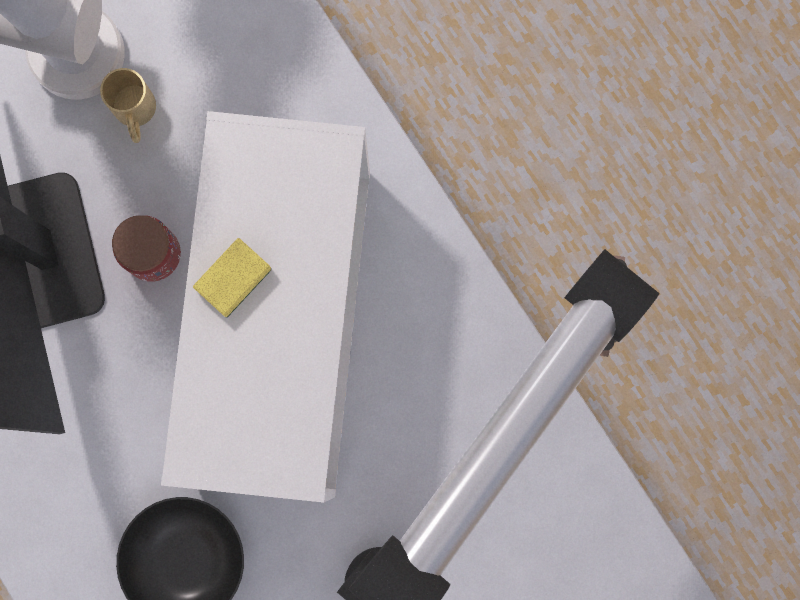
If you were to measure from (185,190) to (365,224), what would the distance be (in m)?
0.27

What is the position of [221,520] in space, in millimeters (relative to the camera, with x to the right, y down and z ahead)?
(-254, 314, 1888)

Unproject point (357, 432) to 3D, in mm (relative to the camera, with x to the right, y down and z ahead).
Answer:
(-62, 193, 1932)

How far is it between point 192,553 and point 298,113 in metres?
0.67

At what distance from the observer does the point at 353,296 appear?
6.382ft

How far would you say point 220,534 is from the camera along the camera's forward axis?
74.85 inches

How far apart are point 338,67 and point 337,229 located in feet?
1.32

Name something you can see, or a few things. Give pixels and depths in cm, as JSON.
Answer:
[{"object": "mug", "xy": [128, 99], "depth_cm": 199.1}, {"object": "bowl", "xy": [180, 553], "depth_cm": 190.7}]

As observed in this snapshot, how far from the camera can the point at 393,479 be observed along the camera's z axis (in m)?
1.92

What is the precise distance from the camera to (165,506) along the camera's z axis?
1.89 m

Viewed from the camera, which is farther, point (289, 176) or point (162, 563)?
point (162, 563)

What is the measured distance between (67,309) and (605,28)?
4.536 feet

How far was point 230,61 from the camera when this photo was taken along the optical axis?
6.568 ft

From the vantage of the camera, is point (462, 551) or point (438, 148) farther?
point (438, 148)

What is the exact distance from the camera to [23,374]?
1704mm

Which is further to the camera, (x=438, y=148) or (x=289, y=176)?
(x=438, y=148)

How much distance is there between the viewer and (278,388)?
1668 mm

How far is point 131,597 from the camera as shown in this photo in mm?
1864
